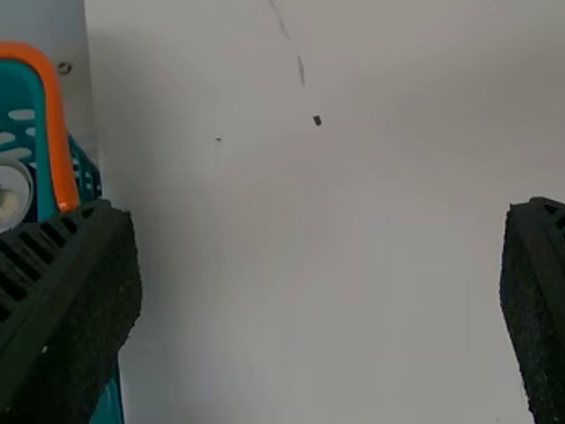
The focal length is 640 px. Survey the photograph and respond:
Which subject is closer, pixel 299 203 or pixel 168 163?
pixel 299 203

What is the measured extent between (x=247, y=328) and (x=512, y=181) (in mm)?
158

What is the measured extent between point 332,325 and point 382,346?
0.03 meters

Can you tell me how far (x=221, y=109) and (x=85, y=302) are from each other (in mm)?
284

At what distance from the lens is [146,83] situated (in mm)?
392

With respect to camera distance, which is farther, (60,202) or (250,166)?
(250,166)

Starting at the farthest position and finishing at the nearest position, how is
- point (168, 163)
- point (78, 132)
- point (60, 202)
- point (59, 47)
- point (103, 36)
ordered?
point (59, 47) → point (78, 132) → point (103, 36) → point (168, 163) → point (60, 202)

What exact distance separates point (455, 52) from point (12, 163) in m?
0.26

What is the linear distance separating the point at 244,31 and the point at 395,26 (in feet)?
0.31

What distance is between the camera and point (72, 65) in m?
0.59

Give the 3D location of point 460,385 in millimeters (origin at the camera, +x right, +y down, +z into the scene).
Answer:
(85, 82, 299)

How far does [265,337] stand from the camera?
32.7cm

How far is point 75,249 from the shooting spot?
0.11 metres

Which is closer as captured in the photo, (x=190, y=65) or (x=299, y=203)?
(x=299, y=203)

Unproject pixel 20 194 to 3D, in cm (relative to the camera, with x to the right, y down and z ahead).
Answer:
(-14.3, -1.1, 36.8)

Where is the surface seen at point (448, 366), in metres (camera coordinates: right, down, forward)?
(0.080, 0.074, 0.303)

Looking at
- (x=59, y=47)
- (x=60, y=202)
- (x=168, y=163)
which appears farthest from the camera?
(x=59, y=47)

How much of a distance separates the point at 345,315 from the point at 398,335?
28 millimetres

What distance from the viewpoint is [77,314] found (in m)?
0.10

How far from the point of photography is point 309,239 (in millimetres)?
338

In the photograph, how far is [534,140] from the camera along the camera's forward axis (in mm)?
331

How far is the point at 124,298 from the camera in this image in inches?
4.68

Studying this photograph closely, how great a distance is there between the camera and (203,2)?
1.328ft
